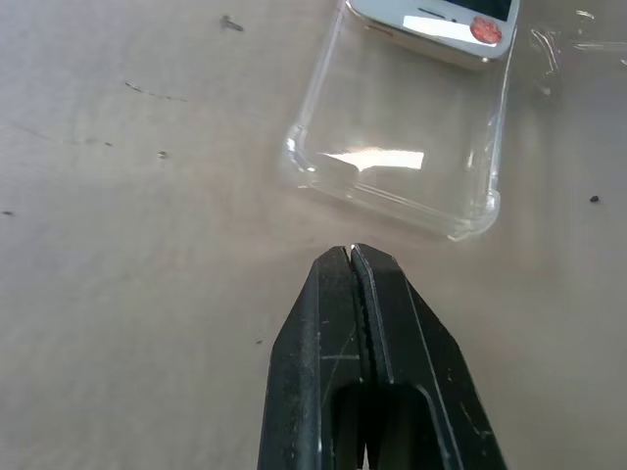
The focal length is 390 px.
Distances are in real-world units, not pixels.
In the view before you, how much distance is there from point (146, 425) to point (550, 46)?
18.4cm

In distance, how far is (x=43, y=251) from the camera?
3.69 inches

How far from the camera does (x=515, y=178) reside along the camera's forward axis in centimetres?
12.9

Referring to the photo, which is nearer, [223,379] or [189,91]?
[223,379]

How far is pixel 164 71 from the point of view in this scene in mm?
117

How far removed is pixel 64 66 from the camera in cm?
11.1

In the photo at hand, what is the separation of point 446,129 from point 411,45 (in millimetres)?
30

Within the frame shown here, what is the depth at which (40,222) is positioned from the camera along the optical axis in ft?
0.314

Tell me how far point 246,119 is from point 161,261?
49 mm

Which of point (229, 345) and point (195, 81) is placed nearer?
point (229, 345)

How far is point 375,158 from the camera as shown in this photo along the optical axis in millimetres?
120

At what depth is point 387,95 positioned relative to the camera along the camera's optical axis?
0.127 metres

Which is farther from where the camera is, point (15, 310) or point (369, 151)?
point (369, 151)

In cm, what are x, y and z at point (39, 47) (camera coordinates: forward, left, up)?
(11.2, 8.0, 5.5)

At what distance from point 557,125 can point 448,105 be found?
0.144 ft

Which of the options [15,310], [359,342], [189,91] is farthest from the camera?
[189,91]

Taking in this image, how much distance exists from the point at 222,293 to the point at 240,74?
0.225ft

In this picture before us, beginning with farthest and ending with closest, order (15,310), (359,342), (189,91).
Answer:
(189,91) → (15,310) → (359,342)

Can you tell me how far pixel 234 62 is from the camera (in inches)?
4.79

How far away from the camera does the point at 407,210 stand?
11.6 centimetres

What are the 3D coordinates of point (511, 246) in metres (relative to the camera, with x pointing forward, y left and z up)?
(0.121, -0.062, -0.003)

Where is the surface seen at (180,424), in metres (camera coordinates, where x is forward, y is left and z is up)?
(0.087, 0.030, -0.043)

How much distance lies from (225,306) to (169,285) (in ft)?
0.049
